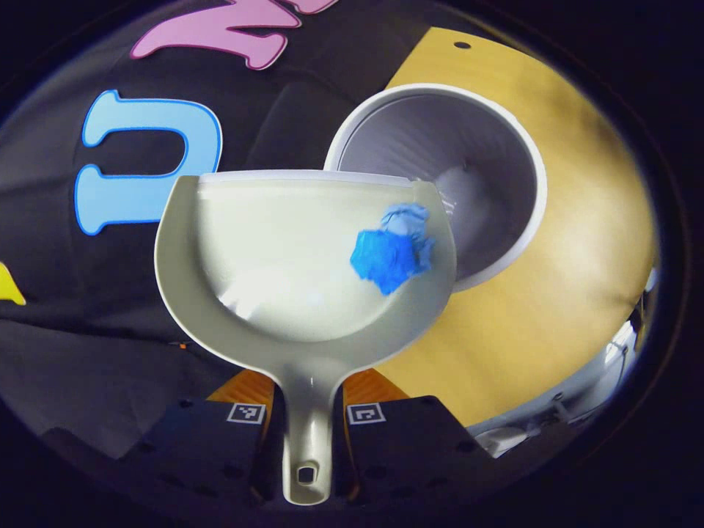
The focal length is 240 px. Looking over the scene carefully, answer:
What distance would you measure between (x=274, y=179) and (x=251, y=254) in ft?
0.18

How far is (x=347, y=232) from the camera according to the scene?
0.14 m

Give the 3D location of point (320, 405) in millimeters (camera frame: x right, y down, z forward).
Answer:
(-12, 81, 98)

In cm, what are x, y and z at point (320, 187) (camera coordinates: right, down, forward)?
(-1.8, -5.4, 13.8)

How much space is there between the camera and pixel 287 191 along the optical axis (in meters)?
0.14

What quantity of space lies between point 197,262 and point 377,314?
4.76 inches

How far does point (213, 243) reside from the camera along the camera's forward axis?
128 mm

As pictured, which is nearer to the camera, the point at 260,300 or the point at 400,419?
the point at 400,419

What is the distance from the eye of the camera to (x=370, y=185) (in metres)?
0.14

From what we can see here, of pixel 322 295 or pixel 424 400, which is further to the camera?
pixel 322 295

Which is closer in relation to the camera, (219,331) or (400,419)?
(400,419)

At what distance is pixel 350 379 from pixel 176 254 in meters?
0.12

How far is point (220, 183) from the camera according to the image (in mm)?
126

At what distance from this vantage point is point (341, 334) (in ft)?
0.46

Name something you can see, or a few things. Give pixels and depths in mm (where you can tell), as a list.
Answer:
- white ribbed garbage bin [482, 154]
- pale grey dustpan [270, 249]: 135 mm

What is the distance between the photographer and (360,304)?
0.14m

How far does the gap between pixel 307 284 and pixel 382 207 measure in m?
0.07

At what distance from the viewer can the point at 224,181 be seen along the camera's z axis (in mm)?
126
